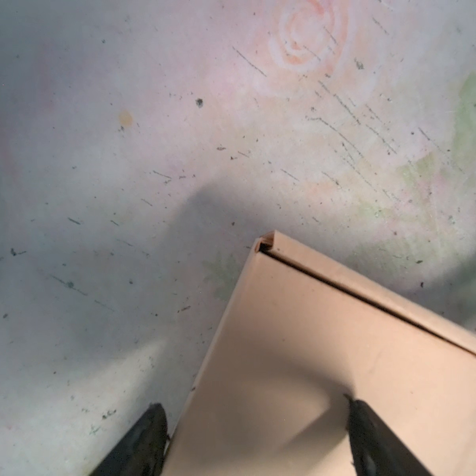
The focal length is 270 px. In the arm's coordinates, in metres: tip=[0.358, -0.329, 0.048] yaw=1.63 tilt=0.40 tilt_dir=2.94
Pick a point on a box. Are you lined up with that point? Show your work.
Box: pixel (317, 336)
Where the gripper would land: (257, 406)
Offset right in the picture ≈ 0.019 m
Offset up in the picture ≈ 0.027 m
Picture right, in the arm's axes = (cos(yaw), sin(yaw)) = (cos(1.63), sin(1.63)) = (-0.059, 0.998)
Picture up, in the arm's axes = (-sin(yaw), cos(yaw)) = (-0.998, -0.059)
Move = offset right × picture right + offset up × picture up = 0.019 × (-0.059, 0.998) + 0.027 × (-0.998, -0.059) = (-0.028, 0.017) m
New position = tip + move = (0.358, -0.329) + (-0.028, 0.017) = (0.330, -0.312) m
Length of the move = √((-0.028)² + 0.017²) = 0.033 m
Lined up (within 0.02 m)? 0.033 ≥ 0.02, so no
